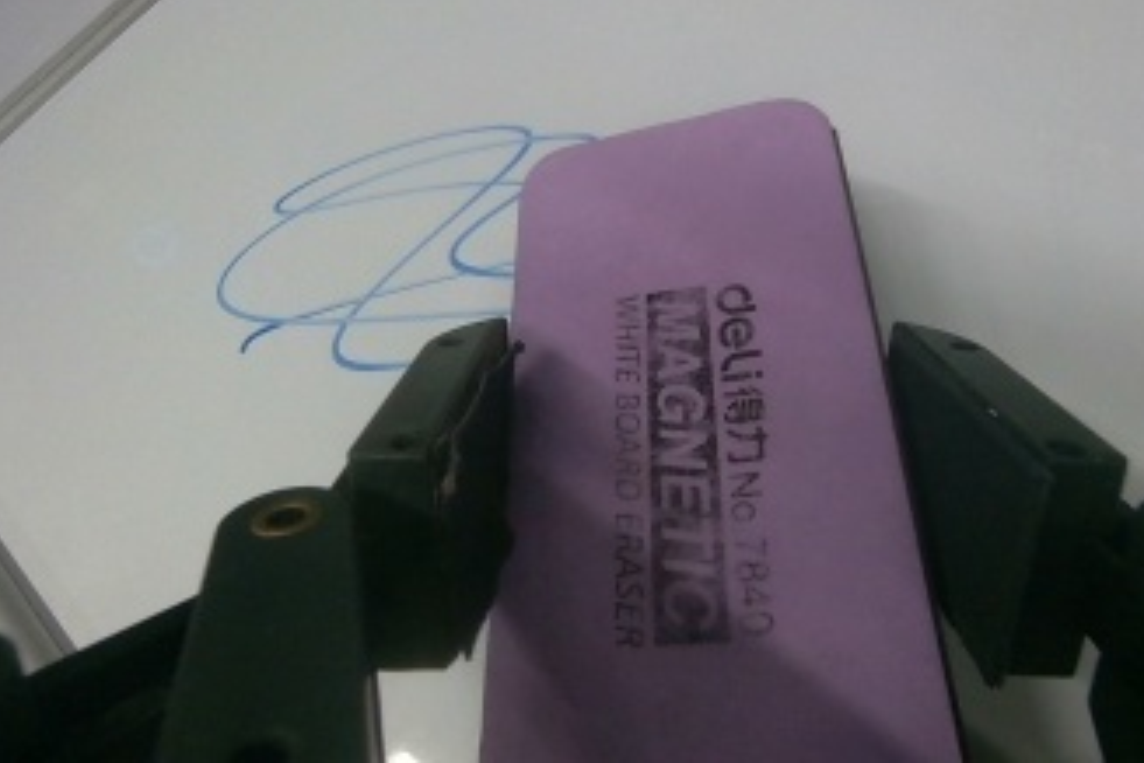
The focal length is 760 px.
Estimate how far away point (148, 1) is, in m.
0.258
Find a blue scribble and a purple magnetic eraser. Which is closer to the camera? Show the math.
Blue scribble: at (379, 264), depth ≈ 16.7 cm
Purple magnetic eraser: at (711, 628), depth ≈ 7.5 cm
Comparison: 7.5 < 16.7
Closer: purple magnetic eraser
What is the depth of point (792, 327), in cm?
8.7
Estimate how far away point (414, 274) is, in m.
0.162
